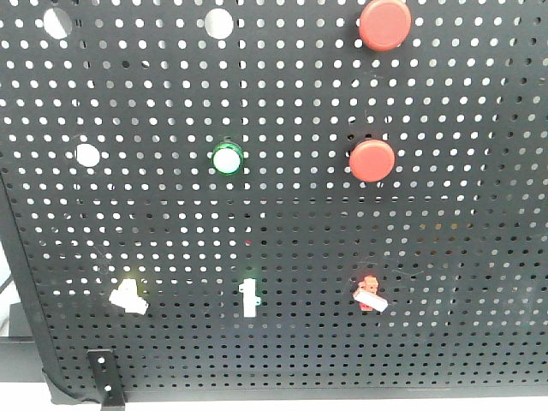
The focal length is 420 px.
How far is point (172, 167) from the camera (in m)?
0.386
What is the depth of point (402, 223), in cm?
41.8
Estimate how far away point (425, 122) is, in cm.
37.4
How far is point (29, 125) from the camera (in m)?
0.371
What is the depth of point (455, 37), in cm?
34.3
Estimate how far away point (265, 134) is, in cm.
37.5
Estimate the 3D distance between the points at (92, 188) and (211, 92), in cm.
15.0
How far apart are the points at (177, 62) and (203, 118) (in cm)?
5.0
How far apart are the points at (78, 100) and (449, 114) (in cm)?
32.3
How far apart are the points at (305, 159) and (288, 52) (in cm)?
9.5
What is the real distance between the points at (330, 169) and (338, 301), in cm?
15.7
